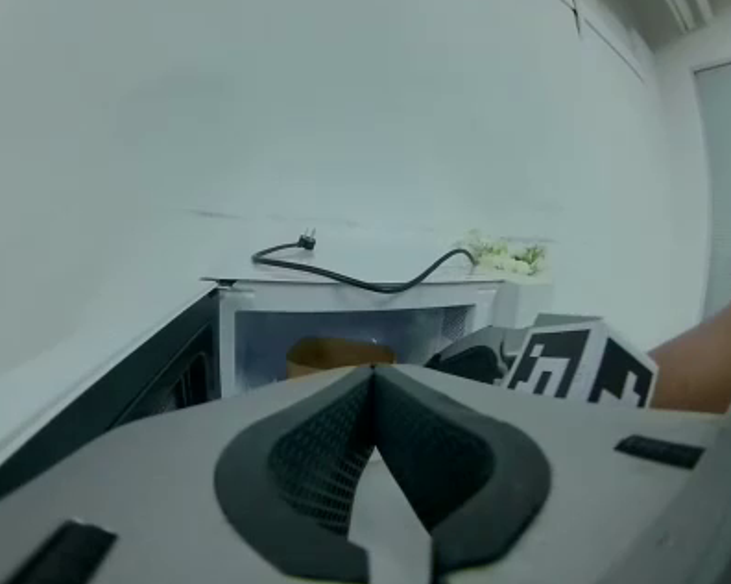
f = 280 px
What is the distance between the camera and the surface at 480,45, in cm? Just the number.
59.6
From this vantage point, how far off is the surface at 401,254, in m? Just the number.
0.657
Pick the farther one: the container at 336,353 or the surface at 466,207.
surface at 466,207
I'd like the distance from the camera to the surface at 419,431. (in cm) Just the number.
8.6
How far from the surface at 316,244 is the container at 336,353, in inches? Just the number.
8.9
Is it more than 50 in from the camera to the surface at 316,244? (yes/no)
No
